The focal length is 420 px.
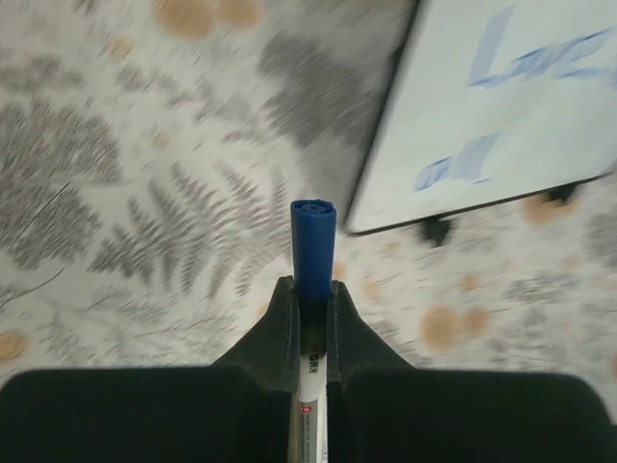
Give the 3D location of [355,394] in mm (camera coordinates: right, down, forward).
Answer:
(5, 17, 42)

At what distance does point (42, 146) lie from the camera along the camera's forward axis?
10.43 inches

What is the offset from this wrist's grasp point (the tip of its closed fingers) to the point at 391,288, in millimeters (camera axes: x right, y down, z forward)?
(67, 28, 198)

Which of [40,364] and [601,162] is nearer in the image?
[40,364]

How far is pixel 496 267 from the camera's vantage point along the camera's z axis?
38.6cm

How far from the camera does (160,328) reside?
28.5 centimetres

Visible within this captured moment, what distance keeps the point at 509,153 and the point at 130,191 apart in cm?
26.7

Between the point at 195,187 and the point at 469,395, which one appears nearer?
the point at 469,395

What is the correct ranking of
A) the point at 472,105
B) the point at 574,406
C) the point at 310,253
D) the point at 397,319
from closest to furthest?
the point at 574,406 → the point at 310,253 → the point at 472,105 → the point at 397,319

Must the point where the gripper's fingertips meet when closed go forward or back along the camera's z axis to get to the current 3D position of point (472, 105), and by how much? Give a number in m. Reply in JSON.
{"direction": "forward", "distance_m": 0.088}

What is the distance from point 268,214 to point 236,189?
0.030 m

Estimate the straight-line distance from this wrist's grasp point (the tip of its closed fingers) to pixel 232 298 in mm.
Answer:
166

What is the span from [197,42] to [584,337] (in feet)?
1.524

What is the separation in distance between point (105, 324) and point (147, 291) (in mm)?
32

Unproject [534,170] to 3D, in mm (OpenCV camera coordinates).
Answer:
(185, -50, 331)

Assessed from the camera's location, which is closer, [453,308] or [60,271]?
[60,271]

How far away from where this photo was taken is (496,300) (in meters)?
0.385

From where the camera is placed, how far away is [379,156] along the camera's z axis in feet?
0.807

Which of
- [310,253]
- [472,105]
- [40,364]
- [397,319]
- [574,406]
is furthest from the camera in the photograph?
[397,319]

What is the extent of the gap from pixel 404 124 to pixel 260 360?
0.606 ft

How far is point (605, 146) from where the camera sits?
13.36 inches

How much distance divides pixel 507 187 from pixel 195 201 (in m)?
0.250

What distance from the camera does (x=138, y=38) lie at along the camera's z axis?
0.286 meters

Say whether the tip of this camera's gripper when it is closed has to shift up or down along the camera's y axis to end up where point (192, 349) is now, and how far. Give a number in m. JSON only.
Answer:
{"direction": "down", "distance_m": 0.062}

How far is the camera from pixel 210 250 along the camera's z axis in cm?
29.8

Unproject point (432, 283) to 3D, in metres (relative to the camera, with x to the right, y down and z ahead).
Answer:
(0.109, 0.045, 0.361)

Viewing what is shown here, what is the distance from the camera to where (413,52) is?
0.190 m
